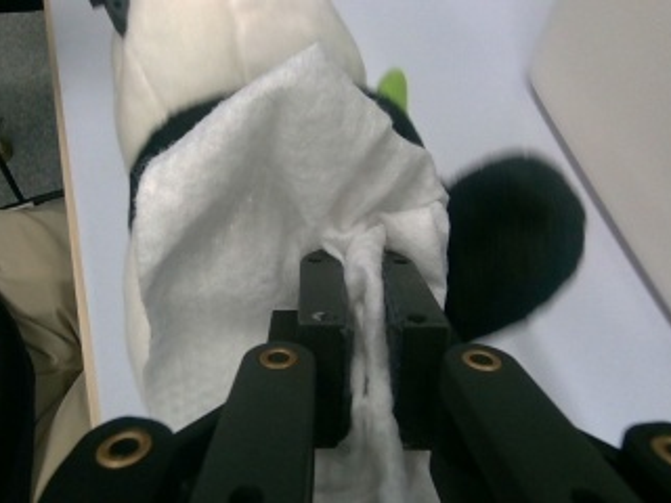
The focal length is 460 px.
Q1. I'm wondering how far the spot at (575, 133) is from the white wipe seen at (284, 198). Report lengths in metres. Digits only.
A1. 0.248

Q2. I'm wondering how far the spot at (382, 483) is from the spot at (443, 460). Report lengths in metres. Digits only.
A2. 0.014

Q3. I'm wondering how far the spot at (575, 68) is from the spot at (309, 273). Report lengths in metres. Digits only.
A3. 0.257

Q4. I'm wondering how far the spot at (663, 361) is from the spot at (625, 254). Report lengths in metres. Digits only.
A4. 0.062

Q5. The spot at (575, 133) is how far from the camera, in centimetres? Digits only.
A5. 28.8

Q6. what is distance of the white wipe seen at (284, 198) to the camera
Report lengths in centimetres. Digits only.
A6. 10.7

